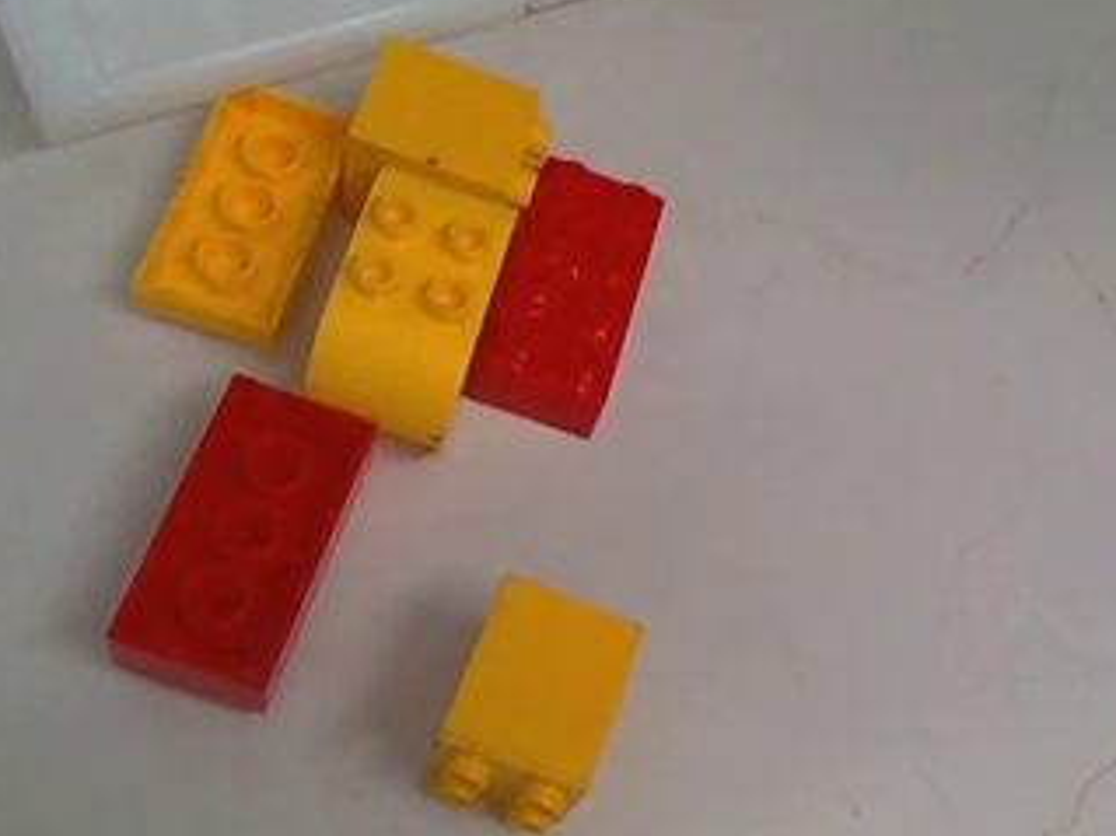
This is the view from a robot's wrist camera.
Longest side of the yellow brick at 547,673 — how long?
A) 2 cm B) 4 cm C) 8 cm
B)
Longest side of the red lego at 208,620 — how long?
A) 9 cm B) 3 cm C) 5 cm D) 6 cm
D)
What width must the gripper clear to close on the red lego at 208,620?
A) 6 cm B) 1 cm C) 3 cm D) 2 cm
C)
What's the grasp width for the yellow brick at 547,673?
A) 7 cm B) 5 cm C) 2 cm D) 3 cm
D)
